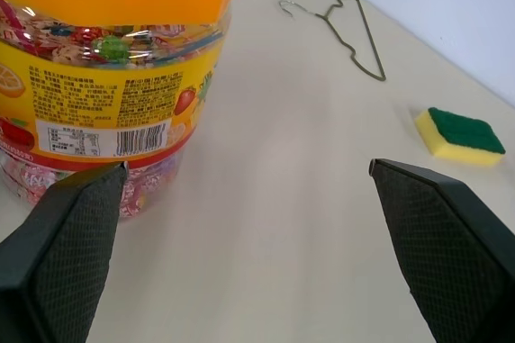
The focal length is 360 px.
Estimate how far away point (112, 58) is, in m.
0.116
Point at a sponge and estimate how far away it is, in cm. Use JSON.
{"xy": [453, 137], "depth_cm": 37.6}
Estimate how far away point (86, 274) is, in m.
0.073
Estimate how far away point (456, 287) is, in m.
0.066
